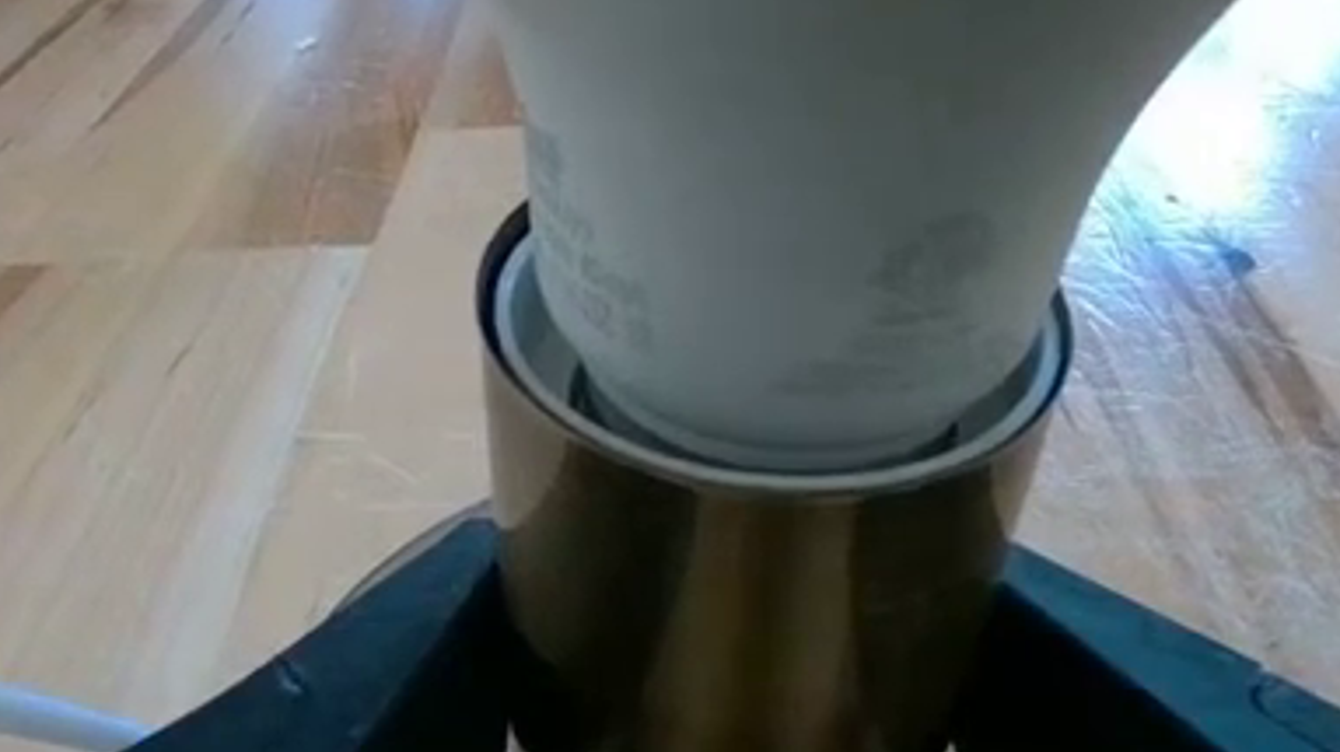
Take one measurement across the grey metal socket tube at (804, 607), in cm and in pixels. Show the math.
True size ≈ 3.6 cm
Edge pixels: (507, 603), (983, 610)
Size in the image = sqrt((983 - 507)^2 + (610 - 603)^2) = 476 px
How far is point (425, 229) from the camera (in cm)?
24.4
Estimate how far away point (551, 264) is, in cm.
7.2
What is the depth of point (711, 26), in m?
0.049
